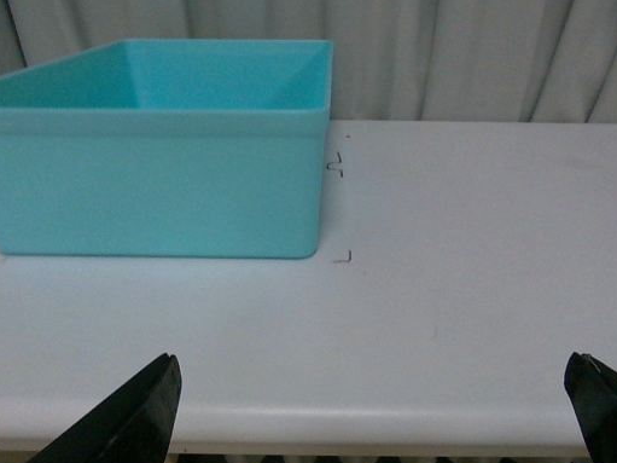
| point 274,216 farther than point 609,407 by | 0.263 m |
| point 612,264 depth value | 0.380 m |
| point 386,282 distance from lens | 0.351 m |
| point 408,81 distance from lens | 0.611 m |
| farther item, point 108,365 vs point 336,6 | point 336,6 |
| point 386,282 to point 336,6 dist | 0.373 m |
